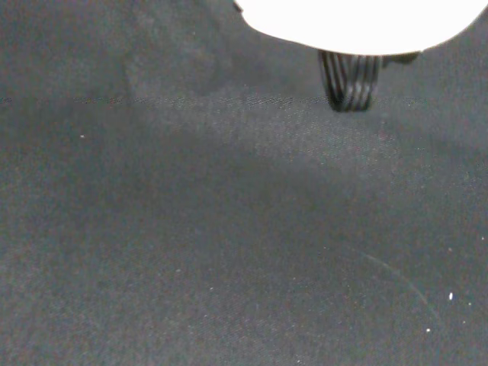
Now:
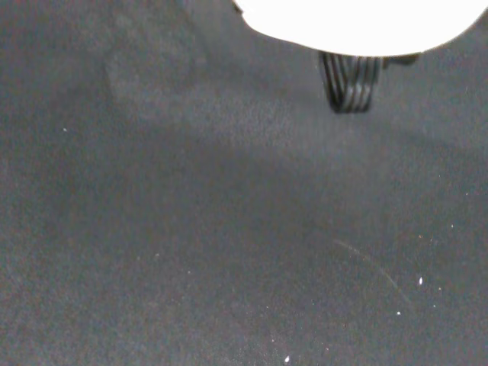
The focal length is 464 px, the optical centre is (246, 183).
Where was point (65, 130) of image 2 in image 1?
[82, 136]
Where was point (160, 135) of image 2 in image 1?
[182, 142]
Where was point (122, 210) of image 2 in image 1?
[142, 222]
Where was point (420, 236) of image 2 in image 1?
[450, 249]
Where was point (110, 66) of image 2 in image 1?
[130, 68]
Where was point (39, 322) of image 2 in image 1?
[54, 344]
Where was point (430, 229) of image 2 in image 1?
[460, 242]
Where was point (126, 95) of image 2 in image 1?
[146, 100]
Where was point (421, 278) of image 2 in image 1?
[451, 294]
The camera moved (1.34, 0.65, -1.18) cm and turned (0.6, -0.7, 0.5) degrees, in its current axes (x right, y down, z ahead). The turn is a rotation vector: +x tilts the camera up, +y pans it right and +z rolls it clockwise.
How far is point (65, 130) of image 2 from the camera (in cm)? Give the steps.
In image 1: (82, 136)
Lens distortion: small
Corrected for the turn = (82, 136) rotated by (-0.6, 0.7, -0.5) degrees = (88, 142)
Disparity in x = 88 − 65 = 23 px
Pixels from centre = 88 − 246 = -158 px
Depth = (focal length × move right − pixels from centre × move ahead) / disparity = (464 × 1.34 − (-158) × (-1.18)) / 23 = (621.76 − 186.44) / 23 = 435.32 / 23 = 18.9 cm
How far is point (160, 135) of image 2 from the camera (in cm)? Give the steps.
In image 1: (182, 142)
Lens distortion: small
Corrected for the turn = (182, 142) rotated by (-0.6, 0.7, -0.5) degrees = (187, 147)
Disparity in x = 187 − 160 = 27 px
Pixels from centre = 187 − 246 = -59 px
Depth = (focal length × move right − pixels from centre × move ahead) / disparity = (464 × 1.34 − (-59) × (-1.18)) / 27 = (621.76 − 69.62) / 27 = 552.14 / 27 = 20.4 cm
